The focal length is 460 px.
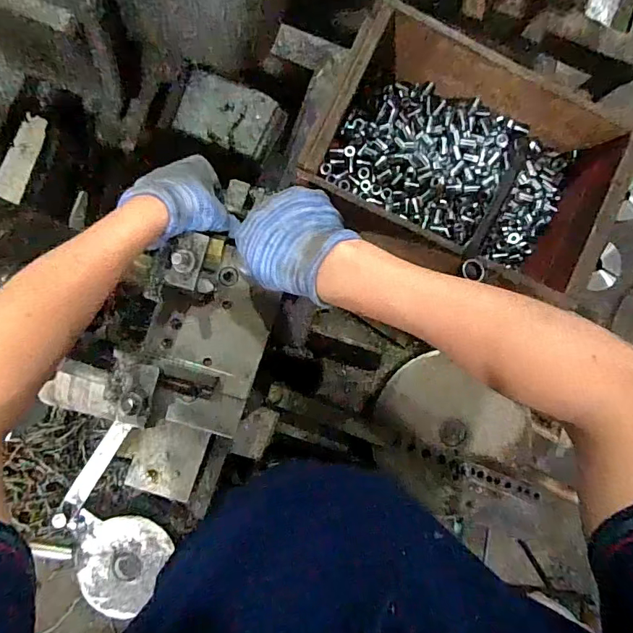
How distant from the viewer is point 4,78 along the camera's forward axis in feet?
1.646

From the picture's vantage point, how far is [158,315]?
445mm

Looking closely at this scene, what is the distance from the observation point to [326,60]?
26.34 inches

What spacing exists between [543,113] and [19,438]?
1.288m

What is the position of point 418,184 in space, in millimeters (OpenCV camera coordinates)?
(134, -174, 603)

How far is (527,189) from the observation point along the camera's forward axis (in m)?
0.607

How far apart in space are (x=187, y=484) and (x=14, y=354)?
0.881ft

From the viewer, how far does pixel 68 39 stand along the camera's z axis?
404 mm

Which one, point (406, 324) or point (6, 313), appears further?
point (406, 324)

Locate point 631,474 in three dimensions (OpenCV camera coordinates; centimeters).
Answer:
(17.0, 8.5, 25.3)

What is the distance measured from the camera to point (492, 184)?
598mm

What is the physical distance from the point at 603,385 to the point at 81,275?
340mm

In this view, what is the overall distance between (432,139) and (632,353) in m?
0.410

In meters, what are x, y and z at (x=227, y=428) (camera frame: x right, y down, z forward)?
(-0.088, 0.111, 0.462)

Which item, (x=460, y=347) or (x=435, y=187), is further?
(x=435, y=187)

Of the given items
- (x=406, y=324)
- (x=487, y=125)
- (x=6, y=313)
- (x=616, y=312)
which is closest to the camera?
(x=6, y=313)

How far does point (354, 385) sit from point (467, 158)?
12.90 inches

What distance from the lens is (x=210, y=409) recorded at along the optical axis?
454 mm

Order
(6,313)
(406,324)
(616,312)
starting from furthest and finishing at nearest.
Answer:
(616,312), (406,324), (6,313)

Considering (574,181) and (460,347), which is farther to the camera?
(574,181)

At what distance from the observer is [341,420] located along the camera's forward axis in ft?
1.733

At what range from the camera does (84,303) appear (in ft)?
1.047
